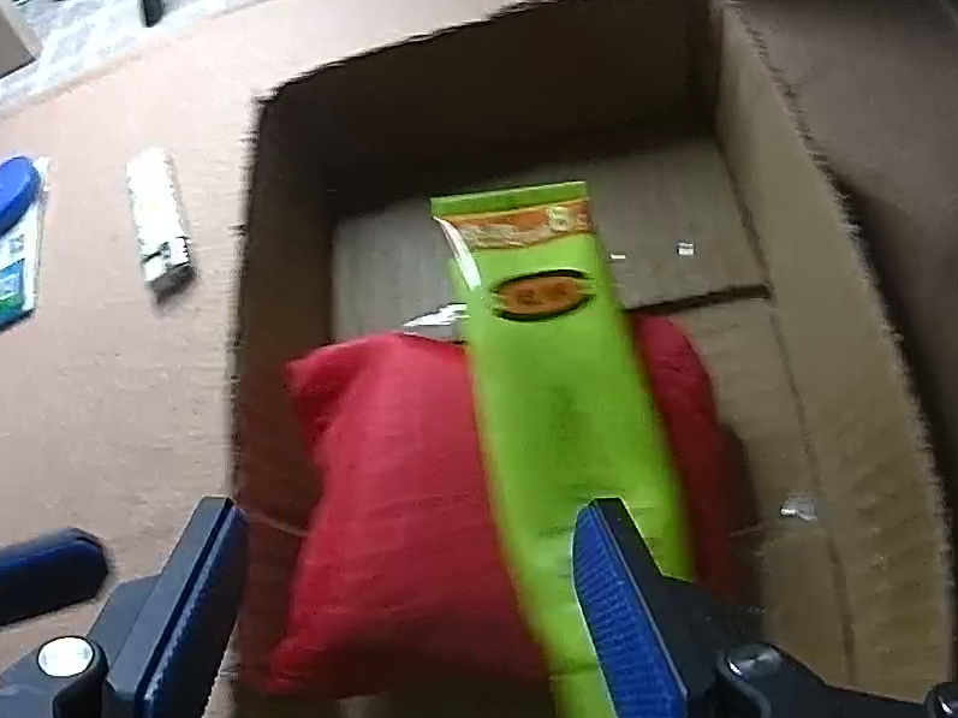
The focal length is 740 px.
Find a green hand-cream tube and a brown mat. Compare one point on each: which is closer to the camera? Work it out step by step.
Green hand-cream tube: pixel (567, 440), depth ≈ 17.2 cm
Brown mat: pixel (117, 404), depth ≈ 30.5 cm
Depths: 17.2 < 30.5
Closer: green hand-cream tube
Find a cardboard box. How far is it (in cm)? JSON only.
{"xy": [802, 164], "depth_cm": 18.9}
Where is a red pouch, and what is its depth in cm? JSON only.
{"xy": [393, 512], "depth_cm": 18.6}
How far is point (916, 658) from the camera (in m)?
0.133
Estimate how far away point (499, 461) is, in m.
0.177
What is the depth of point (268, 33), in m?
0.385
